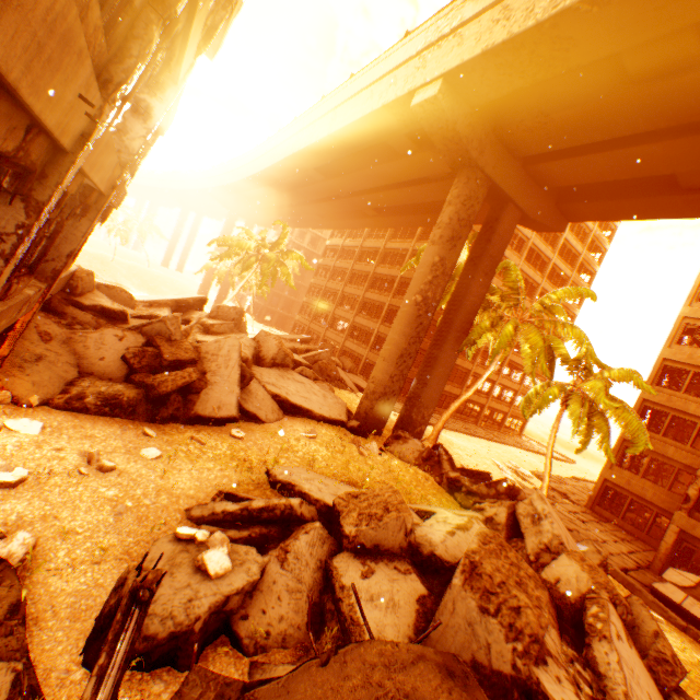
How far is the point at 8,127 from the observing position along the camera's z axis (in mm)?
2525

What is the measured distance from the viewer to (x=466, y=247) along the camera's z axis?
23625mm

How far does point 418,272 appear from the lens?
16875 millimetres

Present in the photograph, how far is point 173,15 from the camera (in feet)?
13.3

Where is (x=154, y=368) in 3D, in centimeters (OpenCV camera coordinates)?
(-589, 54, 1056)

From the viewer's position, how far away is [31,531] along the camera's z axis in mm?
4980

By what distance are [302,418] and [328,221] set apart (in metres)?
32.7

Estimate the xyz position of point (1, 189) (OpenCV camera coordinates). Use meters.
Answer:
(-3.47, -1.60, 3.49)

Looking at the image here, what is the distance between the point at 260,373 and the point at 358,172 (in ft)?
57.6

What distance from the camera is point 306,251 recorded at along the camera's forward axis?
63.1m

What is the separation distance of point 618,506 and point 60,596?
34.3 metres

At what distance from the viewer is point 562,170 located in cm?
1609

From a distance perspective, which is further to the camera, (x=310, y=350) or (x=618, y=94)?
(x=310, y=350)

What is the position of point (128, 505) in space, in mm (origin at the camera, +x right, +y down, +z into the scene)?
(-3995, 2811, 6312)

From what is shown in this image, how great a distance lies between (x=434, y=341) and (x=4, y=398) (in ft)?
53.9

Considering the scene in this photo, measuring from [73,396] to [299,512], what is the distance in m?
6.38

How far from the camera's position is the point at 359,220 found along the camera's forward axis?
36406mm

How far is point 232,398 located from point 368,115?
16.0 m

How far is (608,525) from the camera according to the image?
2225cm

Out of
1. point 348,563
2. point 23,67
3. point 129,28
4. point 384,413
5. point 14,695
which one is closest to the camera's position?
point 23,67

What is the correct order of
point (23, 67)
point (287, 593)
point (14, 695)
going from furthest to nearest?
point (287, 593) > point (14, 695) > point (23, 67)

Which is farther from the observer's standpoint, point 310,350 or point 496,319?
point 310,350
